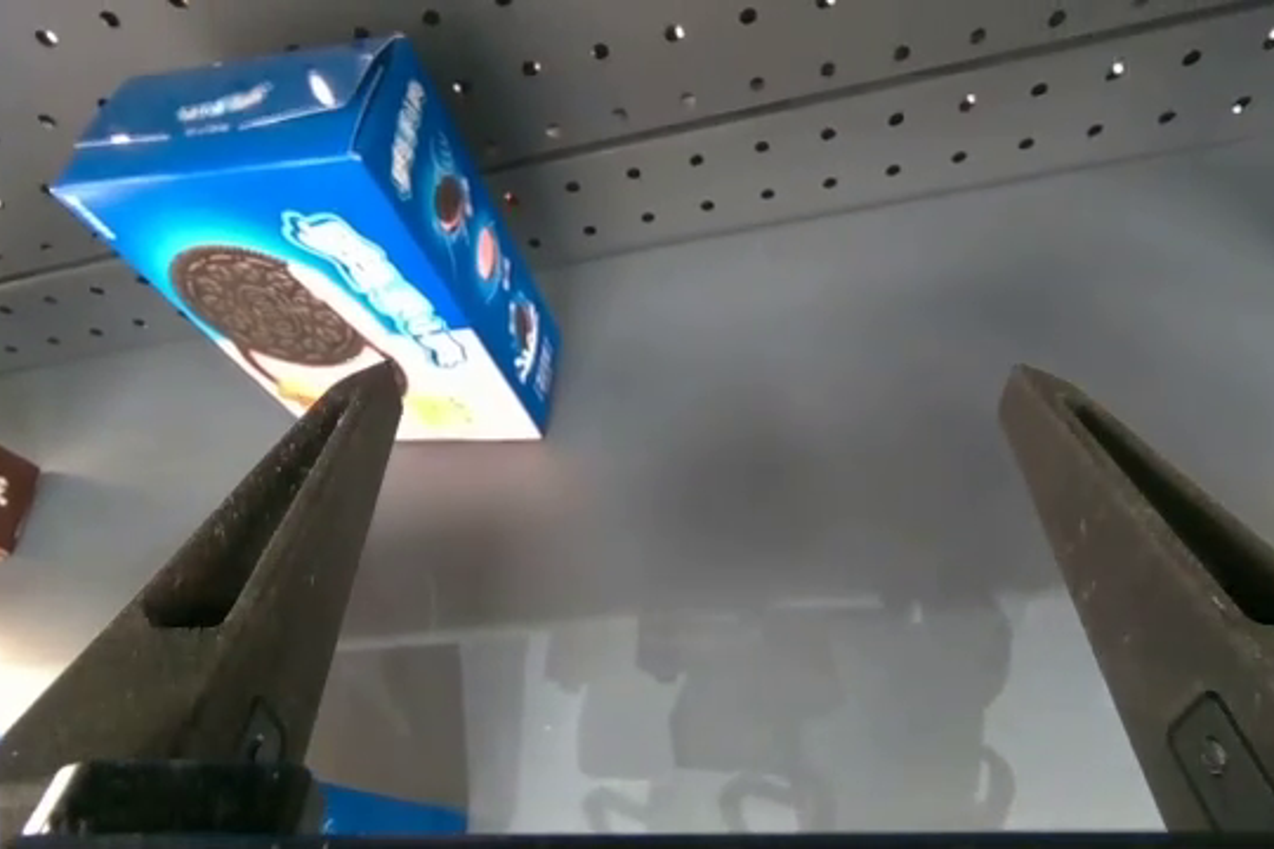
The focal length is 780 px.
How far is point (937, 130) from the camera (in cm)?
29.2
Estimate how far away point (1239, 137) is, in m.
0.296
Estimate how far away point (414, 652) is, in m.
0.263
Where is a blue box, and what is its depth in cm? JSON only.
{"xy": [270, 175], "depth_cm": 18.6}
